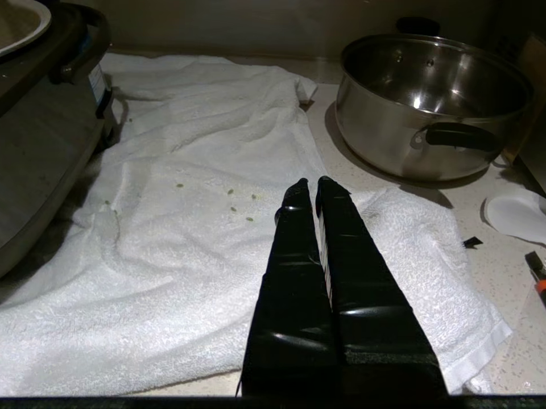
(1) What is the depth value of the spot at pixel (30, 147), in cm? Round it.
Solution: Maybe 32 cm.
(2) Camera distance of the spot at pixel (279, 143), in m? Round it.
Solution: 0.52 m or so.
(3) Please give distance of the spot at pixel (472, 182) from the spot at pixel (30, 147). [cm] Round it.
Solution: Just about 50 cm.
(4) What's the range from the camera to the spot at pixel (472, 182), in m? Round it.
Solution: 0.48 m.
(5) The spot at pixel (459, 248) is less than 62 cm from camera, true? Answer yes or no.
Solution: Yes.
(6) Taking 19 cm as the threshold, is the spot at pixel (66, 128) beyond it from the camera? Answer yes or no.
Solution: Yes.
